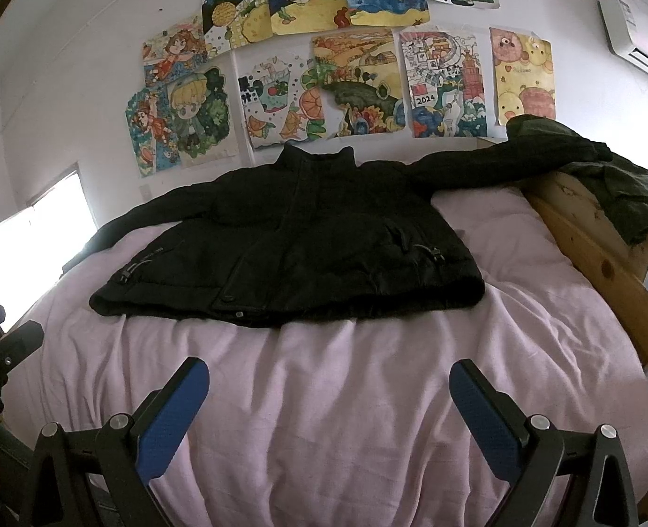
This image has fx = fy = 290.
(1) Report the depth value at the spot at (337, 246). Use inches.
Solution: approx. 13.9 inches
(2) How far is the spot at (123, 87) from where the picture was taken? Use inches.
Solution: approx. 32.6 inches
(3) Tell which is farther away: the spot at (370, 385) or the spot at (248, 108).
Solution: the spot at (248, 108)
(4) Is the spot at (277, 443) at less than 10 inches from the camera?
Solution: yep
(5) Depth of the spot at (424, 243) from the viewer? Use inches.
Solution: approx. 12.7 inches
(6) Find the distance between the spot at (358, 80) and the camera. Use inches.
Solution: approx. 30.3 inches
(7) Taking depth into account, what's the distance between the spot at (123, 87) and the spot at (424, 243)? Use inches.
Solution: approx. 51.9 inches
